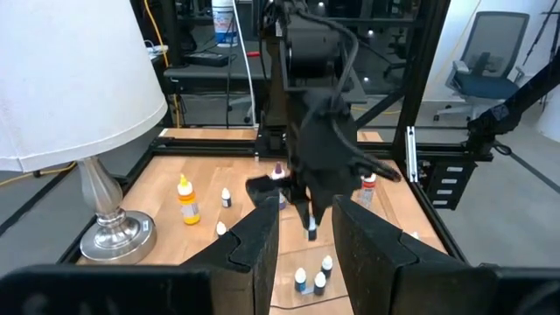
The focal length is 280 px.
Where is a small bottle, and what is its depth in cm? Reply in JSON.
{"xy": [187, 197], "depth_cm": 57.9}
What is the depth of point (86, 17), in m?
0.301
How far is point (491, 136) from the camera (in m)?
0.821
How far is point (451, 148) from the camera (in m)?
0.891
